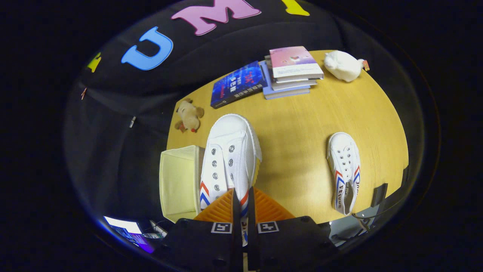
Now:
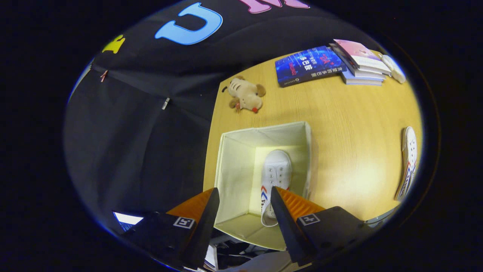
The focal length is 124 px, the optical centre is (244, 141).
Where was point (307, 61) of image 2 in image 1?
[234, 82]
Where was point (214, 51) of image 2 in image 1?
[168, 76]
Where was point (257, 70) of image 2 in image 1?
[202, 91]
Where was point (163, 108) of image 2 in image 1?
[130, 126]
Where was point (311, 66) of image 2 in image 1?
[235, 88]
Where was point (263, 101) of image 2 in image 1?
[201, 121]
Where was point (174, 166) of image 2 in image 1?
[143, 178]
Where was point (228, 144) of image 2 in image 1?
[167, 159]
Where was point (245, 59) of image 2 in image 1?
[194, 81]
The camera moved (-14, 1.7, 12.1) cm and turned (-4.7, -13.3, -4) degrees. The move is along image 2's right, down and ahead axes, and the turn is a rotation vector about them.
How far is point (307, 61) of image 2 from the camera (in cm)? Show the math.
Same point in image 1: (234, 82)
Lens distortion: too large to triangulate
Depth ≈ 31.0 cm
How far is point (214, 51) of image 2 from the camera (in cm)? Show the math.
Same point in image 1: (168, 76)
Lens distortion: too large to triangulate
Depth ≈ 48.8 cm
